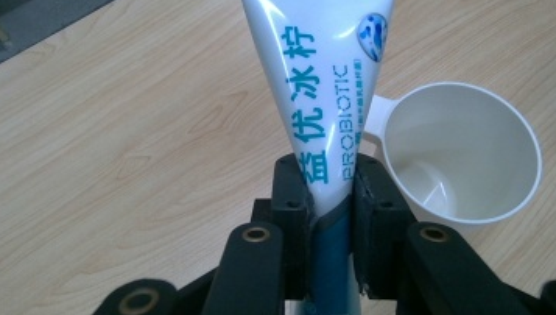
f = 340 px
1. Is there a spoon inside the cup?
No, there is no spoon in the cup.
2. Can you see whether the toothpaste tube near <320, 75> or the white mug near <458, 155> is farther from the camera?
The white mug
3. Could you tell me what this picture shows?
A black gripper holds a white and blue tube with green lettering above a wood-grain surface, next to an empty white cup.
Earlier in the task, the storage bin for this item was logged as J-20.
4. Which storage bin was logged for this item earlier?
The storage bin was logged as J-20.
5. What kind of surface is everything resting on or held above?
It is a light surface with a wood-grain pattern.
